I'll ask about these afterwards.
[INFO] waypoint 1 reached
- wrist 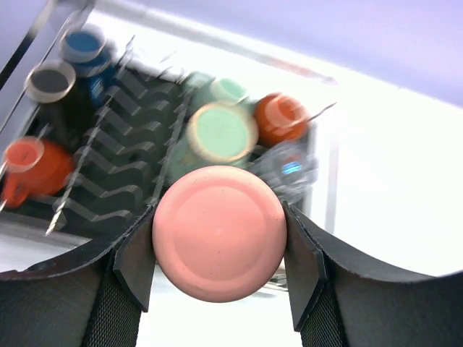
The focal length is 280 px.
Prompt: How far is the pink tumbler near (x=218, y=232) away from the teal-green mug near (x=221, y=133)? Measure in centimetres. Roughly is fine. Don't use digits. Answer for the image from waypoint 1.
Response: Twenty centimetres

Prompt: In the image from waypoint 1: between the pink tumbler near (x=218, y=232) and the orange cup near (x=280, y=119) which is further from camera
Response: The orange cup

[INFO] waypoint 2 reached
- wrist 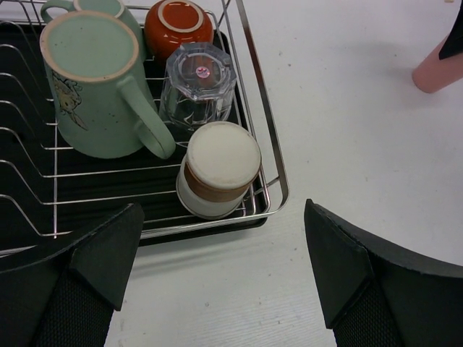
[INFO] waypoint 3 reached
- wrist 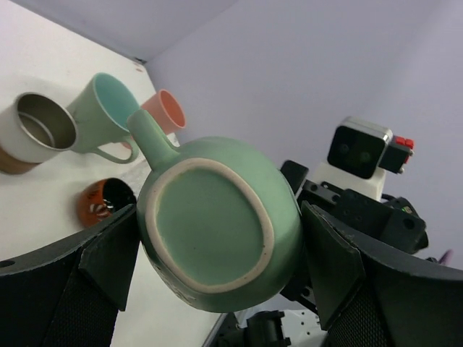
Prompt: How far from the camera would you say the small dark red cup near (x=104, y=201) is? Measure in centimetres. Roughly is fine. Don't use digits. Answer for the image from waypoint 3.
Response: Forty centimetres

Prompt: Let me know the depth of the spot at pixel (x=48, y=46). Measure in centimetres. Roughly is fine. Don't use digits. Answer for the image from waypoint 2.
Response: Twenty-one centimetres

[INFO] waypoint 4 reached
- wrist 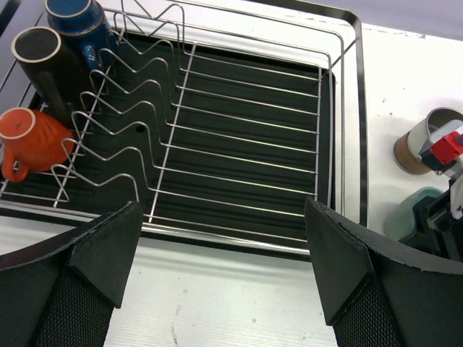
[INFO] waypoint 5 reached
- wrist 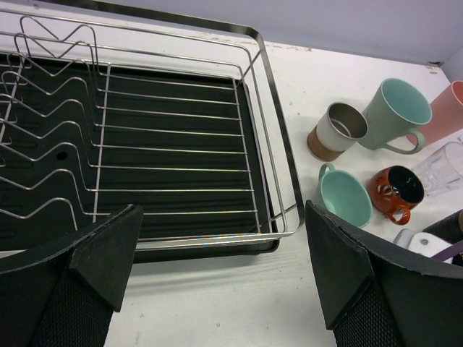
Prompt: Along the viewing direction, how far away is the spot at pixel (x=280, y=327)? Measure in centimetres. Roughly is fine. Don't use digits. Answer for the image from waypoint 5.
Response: Thirty-seven centimetres

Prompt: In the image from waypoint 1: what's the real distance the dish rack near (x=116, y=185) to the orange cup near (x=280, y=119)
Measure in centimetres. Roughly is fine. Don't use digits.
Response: Twenty-four centimetres

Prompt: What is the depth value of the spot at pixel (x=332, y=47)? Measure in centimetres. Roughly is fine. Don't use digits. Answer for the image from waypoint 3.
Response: Seventy-five centimetres

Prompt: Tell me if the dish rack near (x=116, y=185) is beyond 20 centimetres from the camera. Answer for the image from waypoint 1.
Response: Yes

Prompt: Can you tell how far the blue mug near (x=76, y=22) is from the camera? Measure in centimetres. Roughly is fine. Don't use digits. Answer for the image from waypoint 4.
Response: Thirty-one centimetres

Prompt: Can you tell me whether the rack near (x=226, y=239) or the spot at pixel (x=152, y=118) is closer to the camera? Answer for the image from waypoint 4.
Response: The rack near (x=226, y=239)

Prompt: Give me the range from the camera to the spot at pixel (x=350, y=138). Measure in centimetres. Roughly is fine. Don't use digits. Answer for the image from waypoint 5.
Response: Forty-five centimetres

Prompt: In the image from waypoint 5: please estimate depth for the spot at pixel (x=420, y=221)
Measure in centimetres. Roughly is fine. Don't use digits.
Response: Fifty-one centimetres

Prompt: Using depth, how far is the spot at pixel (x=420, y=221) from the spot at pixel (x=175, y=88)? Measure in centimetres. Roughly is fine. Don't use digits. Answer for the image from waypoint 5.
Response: Forty-nine centimetres

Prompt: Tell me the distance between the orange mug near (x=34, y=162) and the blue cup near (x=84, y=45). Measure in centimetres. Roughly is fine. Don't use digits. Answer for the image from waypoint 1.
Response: Fifteen centimetres

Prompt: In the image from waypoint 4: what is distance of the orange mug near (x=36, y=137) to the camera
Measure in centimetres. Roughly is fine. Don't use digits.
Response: Twenty-nine centimetres

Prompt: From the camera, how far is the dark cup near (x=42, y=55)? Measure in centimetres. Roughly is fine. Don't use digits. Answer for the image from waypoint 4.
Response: Twenty-nine centimetres

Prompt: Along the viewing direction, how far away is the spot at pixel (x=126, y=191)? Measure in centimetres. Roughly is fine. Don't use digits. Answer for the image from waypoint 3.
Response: Forty-five centimetres

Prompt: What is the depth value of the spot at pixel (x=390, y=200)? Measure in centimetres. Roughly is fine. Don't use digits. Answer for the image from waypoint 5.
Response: Forty-six centimetres

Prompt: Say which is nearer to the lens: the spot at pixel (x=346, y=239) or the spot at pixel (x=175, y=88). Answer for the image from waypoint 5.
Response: The spot at pixel (x=346, y=239)

